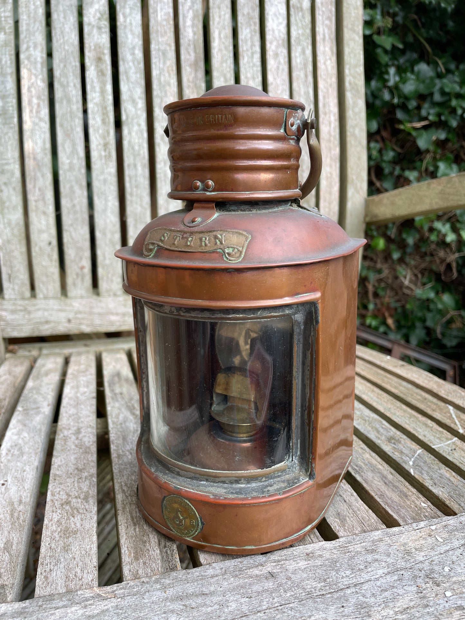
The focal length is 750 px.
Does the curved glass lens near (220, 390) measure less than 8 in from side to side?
Yes

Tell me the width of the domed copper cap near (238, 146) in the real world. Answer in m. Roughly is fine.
Around 0.08 m

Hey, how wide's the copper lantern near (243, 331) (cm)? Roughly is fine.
Around 12 cm

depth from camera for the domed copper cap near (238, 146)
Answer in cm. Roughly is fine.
Around 40 cm

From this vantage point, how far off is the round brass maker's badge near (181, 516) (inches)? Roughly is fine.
Around 17 in

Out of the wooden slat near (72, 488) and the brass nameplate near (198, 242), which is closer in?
The brass nameplate

